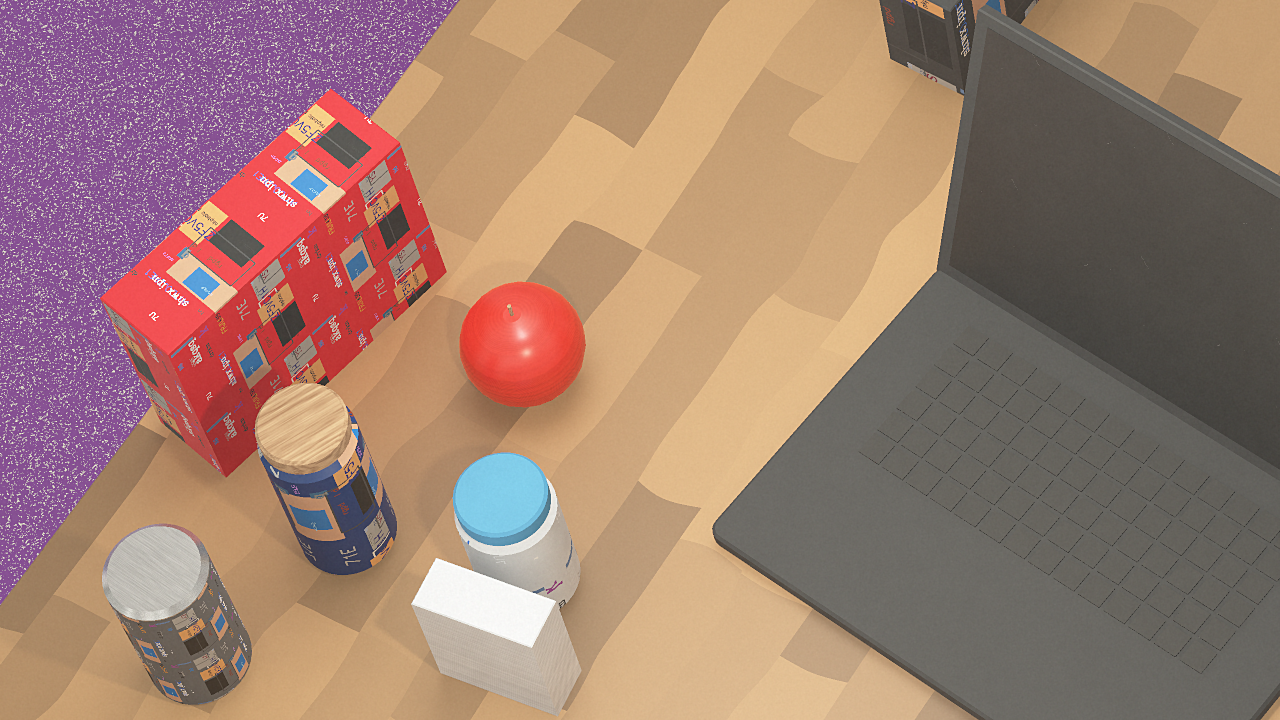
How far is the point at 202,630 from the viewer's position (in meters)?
2.733

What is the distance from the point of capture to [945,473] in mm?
2792

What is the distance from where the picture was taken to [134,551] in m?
2.725

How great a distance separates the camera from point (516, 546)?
2.719 metres

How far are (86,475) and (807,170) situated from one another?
1247 millimetres

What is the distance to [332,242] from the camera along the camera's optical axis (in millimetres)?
2817

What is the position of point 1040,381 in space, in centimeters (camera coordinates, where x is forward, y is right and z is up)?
(281.4, 24.9, -1.3)

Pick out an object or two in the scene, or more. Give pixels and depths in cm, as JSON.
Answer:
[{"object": "box", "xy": [497, 636], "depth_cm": 269.2}, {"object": "laptop", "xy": [1058, 421], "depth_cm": 279.8}]

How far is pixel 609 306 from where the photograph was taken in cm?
290.7

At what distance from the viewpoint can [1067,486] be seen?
2775 mm

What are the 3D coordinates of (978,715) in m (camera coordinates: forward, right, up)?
(2.709, 0.203, -0.213)

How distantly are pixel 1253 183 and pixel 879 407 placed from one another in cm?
30.9

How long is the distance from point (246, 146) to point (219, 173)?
3.6cm

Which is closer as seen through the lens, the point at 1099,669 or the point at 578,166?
the point at 1099,669

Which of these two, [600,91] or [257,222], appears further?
[600,91]

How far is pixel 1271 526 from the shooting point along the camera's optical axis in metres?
2.738

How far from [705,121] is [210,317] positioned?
38.9 cm

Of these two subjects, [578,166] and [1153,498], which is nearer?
[1153,498]
